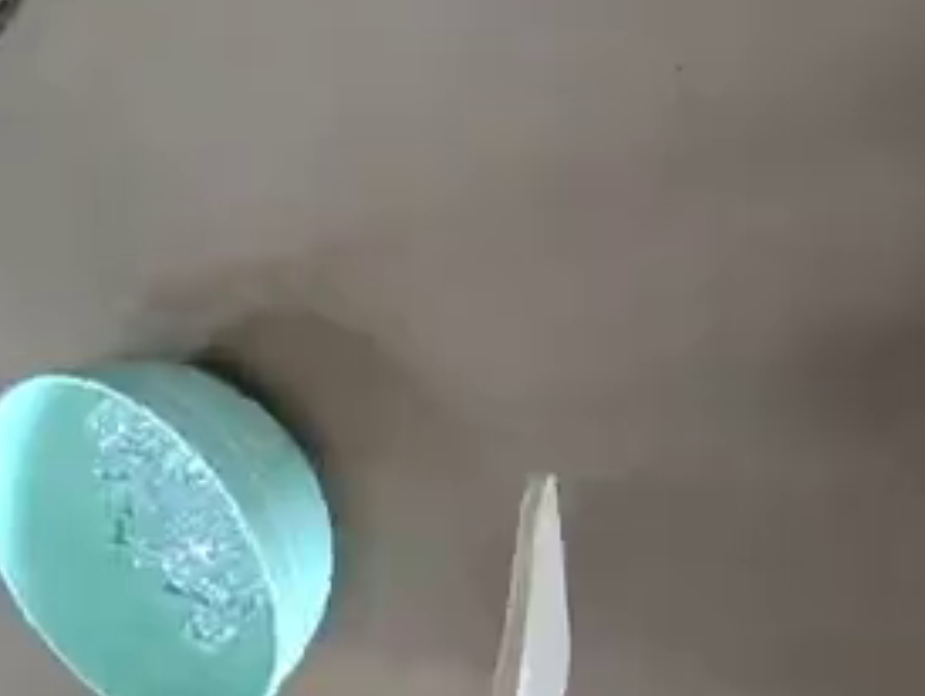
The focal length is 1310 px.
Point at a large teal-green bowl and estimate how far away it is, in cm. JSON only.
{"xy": [106, 616], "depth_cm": 70.2}
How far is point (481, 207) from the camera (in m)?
0.566
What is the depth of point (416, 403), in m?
0.632
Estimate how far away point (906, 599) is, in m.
0.548
